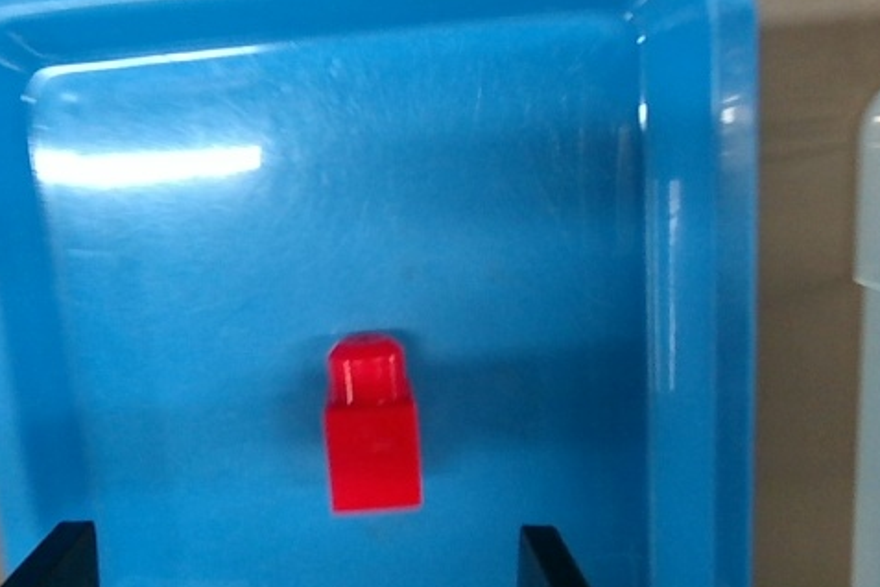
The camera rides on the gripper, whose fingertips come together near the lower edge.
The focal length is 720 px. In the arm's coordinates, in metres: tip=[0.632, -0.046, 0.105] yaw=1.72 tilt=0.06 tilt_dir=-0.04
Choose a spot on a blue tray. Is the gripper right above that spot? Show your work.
Blue tray: at (467, 141)
Spot straight below the gripper: (324, 452)
Offset right in the picture ≈ 0.052 m
Offset up in the picture ≈ 0.102 m
Picture right, in the arm's axes = (cos(yaw), sin(yaw)) = (cos(1.72), sin(1.72)) = (-0.149, 0.989)
Picture up, in the arm's axes = (-sin(yaw), cos(yaw)) = (-0.989, -0.149)
Move = offset right * picture right + offset up * picture up = 0.052 * (-0.149, 0.989) + 0.102 * (-0.989, -0.149) = (-0.109, 0.036) m
Target = tip + move = (0.632, -0.046) + (-0.109, 0.036) = (0.523, -0.010) m
Distance to move = sqrt((-0.109)^2 + 0.036^2) = 0.115 m
Lined up (within 0.02 m)? 0.115 >= 0.02, so no
